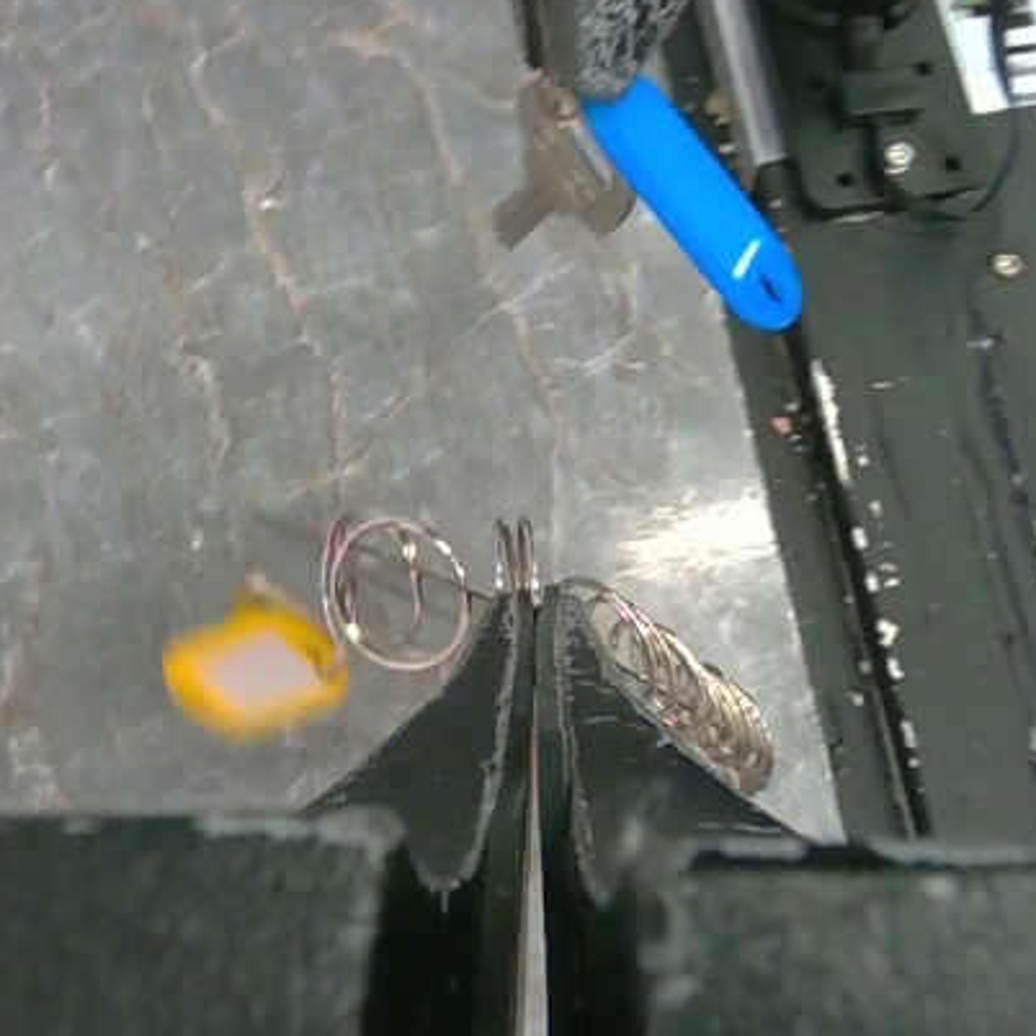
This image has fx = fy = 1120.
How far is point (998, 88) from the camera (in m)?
0.414
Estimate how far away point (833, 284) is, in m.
0.393
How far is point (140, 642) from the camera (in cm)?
35.6
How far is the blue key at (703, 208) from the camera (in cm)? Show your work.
Real span: about 4.3 cm
Edges: (615, 101), (795, 320)
Apparent span = sqrt((795 - 615)^2 + (320 - 101)^2) = 283 px
Distance from the camera = focal length * real span / apparent span = 1120 * 4.3 / 283 = 17.0 cm
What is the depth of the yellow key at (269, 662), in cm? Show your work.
Real span: about 4.7 cm
Edges: (197, 717), (320, 624)
Apparent span = sqrt((320 - 197)^2 + (717 - 624)^2) = 154 px
Distance from the camera = focal length * real span / apparent span = 1120 * 4.7 / 154 = 34.2 cm
